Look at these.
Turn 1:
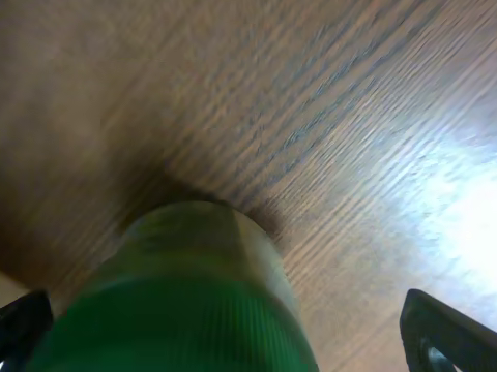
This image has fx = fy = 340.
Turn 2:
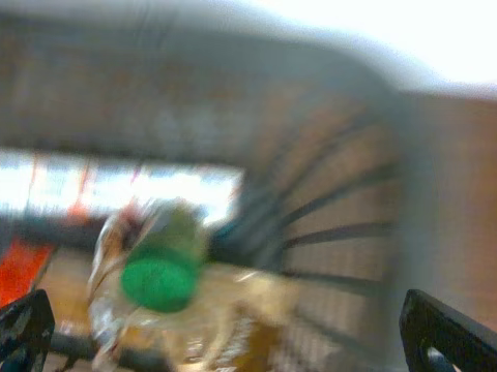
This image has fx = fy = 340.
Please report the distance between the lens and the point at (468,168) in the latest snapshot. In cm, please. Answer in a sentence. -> The camera's distance to the point at (468,168) in the latest snapshot comes out to 47.8 centimeters.
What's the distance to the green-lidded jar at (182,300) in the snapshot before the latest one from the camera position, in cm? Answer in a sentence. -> The green-lidded jar at (182,300) in the snapshot before the latest one lies at roughly 6.2 centimeters from the camera.
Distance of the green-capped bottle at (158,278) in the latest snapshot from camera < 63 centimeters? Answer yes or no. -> yes
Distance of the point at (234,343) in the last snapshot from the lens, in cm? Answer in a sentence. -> The point at (234,343) in the last snapshot lies at roughly 32.2 centimeters from the camera.
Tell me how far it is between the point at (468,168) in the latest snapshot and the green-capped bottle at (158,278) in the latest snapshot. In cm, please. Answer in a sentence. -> Measured in 3D, the distance from the point at (468,168) in the latest snapshot to the green-capped bottle at (158,278) in the latest snapshot is 43.9 centimeters.
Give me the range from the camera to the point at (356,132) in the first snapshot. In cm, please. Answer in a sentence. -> The point at (356,132) in the first snapshot appears at a camera distance of 12.8 centimeters.
